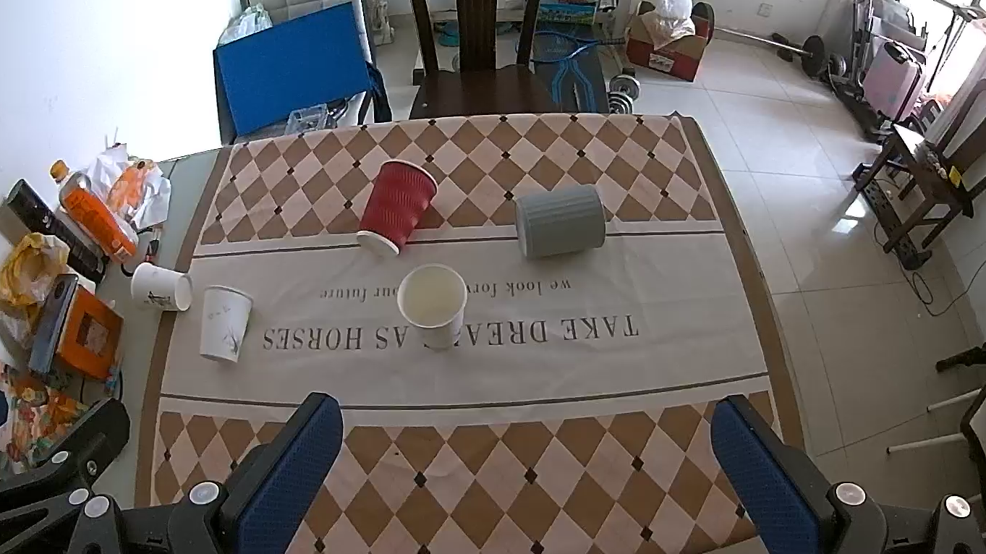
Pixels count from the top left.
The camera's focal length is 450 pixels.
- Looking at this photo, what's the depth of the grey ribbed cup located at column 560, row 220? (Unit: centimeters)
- It's 54.3 cm away.
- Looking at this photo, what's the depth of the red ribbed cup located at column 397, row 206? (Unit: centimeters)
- It's 55.7 cm away.
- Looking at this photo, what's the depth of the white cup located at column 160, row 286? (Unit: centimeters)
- It's 48.6 cm away.
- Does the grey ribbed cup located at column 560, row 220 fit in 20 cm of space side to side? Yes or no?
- yes
